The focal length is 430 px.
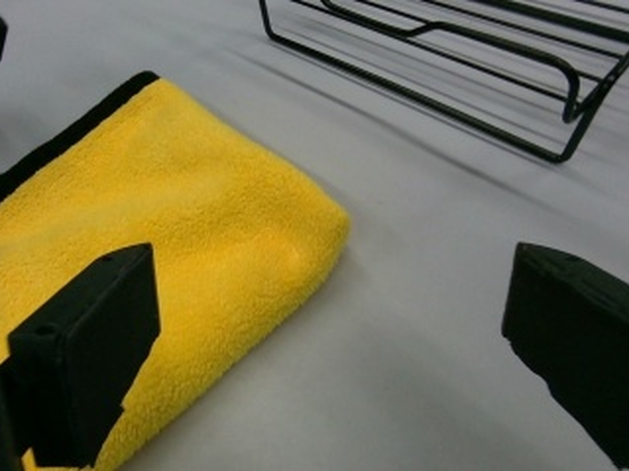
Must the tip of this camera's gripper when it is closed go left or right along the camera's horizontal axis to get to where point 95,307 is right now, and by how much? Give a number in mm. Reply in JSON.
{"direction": "left", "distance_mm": 40}

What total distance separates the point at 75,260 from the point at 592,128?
0.238 meters

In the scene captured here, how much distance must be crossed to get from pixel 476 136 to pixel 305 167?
3.35 inches

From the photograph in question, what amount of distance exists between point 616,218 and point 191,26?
0.290m

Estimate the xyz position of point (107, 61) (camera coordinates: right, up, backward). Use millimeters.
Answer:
(-146, 123, -292)

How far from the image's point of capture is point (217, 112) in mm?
245

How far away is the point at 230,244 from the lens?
0.163 m

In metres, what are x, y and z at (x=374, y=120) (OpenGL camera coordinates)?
(0.031, 0.061, -0.227)

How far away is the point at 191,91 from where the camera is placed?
26.0cm

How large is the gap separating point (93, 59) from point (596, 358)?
33.7 cm

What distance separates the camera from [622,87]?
0.731ft

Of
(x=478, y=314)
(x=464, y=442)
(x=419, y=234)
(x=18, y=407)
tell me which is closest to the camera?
(x=18, y=407)

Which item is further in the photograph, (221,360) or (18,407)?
(221,360)

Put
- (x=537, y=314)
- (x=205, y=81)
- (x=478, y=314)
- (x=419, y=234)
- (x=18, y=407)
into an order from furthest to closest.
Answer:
1. (x=205, y=81)
2. (x=419, y=234)
3. (x=478, y=314)
4. (x=537, y=314)
5. (x=18, y=407)

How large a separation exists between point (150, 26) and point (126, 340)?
309 mm

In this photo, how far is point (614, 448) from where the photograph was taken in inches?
2.82

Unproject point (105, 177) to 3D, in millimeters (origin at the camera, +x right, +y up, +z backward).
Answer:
(-94, 26, -187)

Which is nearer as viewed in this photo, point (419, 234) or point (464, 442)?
point (464, 442)

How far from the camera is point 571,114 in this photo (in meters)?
0.162

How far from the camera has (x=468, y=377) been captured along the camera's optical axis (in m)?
0.146

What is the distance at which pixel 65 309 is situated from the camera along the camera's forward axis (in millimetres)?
68

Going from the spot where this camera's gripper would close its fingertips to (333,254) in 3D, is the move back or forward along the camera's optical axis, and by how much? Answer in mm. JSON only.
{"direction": "forward", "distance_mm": 49}

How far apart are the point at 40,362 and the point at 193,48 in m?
0.277

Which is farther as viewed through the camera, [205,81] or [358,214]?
[205,81]

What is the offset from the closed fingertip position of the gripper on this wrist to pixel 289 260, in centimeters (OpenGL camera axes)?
(-1.2, -0.3, -4.6)

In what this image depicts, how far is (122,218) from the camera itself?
170 millimetres

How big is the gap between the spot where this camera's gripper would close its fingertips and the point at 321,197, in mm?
55
